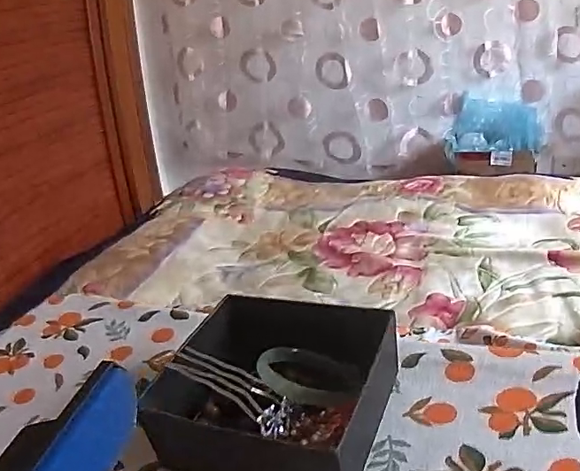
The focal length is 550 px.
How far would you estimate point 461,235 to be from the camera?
1195 millimetres

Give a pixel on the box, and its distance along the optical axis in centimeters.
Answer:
[270, 466], 27.8 centimeters

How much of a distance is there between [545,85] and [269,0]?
115.8cm

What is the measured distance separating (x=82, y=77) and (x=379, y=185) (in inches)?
33.83

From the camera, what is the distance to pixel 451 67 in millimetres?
1993

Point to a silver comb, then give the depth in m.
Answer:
[225, 383], 0.331 m

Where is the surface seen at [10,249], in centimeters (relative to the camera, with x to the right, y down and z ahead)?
(-62.5, 3.4, 110.3)

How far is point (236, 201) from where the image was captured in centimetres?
149.7

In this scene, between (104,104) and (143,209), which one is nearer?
(104,104)

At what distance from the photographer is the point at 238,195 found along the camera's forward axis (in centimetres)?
151.5

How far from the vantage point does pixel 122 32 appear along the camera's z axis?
219.4cm

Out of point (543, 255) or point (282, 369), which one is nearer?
point (282, 369)

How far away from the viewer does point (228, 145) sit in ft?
7.925

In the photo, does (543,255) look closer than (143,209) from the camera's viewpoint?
Yes

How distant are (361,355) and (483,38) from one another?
1885mm

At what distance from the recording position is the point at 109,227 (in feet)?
4.725

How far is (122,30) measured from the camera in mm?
2194

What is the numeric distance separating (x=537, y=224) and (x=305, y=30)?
1318mm

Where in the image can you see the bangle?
[310,372]

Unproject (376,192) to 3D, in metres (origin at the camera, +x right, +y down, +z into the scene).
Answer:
(0.235, -0.117, 1.471)
